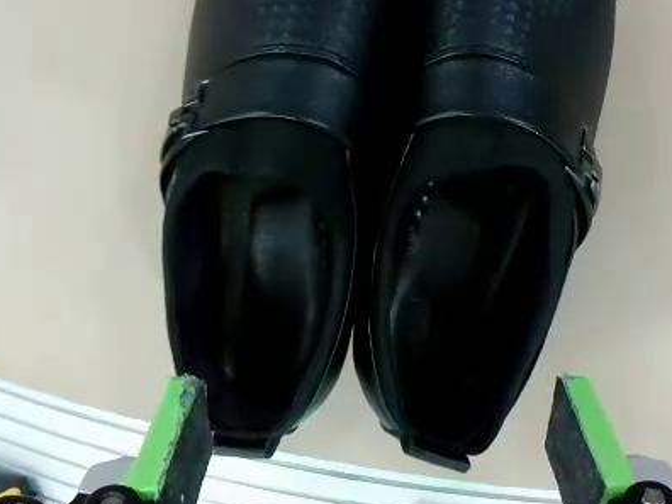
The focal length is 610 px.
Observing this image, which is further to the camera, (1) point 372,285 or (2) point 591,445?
(1) point 372,285

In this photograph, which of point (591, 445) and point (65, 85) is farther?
point (65, 85)

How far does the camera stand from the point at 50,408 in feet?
1.64

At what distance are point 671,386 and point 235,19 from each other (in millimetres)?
276

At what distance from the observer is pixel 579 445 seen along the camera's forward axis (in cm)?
11.6

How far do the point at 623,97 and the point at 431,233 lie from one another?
136 millimetres

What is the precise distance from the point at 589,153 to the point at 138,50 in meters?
0.20

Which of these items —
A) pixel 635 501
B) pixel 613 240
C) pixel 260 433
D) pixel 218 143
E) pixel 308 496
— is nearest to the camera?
pixel 635 501

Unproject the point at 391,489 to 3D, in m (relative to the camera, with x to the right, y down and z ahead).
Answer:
(0.045, 0.199, 0.488)

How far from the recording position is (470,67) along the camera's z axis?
0.18 metres

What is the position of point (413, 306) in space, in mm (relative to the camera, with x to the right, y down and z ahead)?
(24, 17, 187)

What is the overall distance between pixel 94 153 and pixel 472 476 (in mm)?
257

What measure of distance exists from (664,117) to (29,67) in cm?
30.3

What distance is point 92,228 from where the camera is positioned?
29.0cm

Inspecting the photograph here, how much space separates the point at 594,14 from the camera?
20.0 centimetres

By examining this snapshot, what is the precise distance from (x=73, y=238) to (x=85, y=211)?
0.02 m

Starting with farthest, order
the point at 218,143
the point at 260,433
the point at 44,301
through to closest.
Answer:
the point at 44,301, the point at 260,433, the point at 218,143

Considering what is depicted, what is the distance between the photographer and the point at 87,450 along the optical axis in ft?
1.67

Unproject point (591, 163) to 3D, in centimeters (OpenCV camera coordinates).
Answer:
(8.3, -2.8, 18.7)

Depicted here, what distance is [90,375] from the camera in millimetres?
318

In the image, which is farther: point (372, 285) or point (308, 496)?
point (308, 496)

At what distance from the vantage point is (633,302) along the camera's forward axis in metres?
0.28

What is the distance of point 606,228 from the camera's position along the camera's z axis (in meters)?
0.27
